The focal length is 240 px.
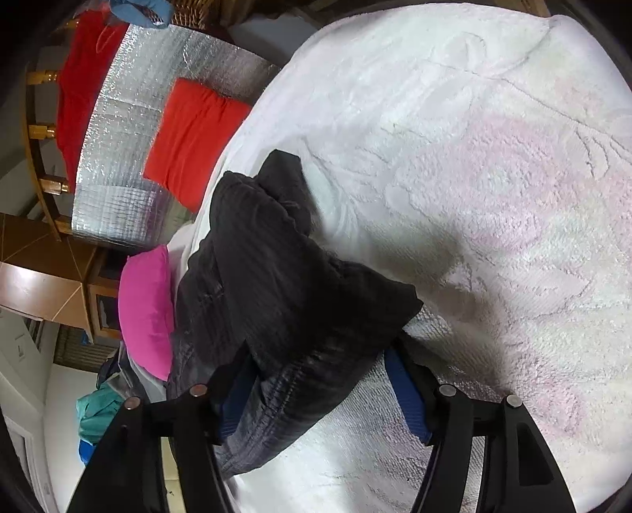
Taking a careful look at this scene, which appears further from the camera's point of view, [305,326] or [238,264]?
[238,264]

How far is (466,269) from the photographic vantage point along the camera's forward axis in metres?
0.101

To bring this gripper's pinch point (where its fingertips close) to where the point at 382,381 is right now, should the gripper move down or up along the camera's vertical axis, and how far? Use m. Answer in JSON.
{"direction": "down", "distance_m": 0.022}

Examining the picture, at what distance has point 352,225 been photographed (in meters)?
0.164

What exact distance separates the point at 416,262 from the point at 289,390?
9.1 cm

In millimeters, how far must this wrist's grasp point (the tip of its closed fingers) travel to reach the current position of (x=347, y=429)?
63

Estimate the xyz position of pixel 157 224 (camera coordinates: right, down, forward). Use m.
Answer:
(-0.783, -0.255, 0.958)

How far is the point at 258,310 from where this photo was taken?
0.122 m

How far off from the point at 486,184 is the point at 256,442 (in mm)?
191

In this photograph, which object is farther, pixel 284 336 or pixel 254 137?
pixel 254 137

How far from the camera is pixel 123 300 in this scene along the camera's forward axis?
23.90 inches

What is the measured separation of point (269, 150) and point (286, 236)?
0.254 meters

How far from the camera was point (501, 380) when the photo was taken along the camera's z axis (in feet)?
0.254

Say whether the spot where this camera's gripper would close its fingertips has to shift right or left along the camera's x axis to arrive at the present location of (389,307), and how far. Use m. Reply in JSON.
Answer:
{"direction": "right", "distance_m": 0.029}

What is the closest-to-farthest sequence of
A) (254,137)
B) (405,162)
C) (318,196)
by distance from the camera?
(405,162) < (318,196) < (254,137)

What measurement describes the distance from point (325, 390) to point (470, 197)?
0.396ft

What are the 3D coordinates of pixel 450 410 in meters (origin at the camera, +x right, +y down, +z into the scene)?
(0.041, 0.042, 0.061)

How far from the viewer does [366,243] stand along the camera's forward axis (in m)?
0.152

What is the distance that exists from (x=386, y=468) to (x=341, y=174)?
8.28 inches

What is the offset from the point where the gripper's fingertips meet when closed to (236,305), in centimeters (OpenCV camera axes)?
(-5.1, -2.0, 0.9)

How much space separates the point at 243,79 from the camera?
0.648 metres

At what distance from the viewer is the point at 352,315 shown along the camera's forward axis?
0.336 feet

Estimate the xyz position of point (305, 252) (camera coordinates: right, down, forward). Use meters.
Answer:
(-0.007, -0.012, 0.111)

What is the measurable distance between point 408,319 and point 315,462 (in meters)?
0.135

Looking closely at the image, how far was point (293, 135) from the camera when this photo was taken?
263mm

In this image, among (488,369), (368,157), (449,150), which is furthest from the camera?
(368,157)

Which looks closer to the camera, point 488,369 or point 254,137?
point 488,369
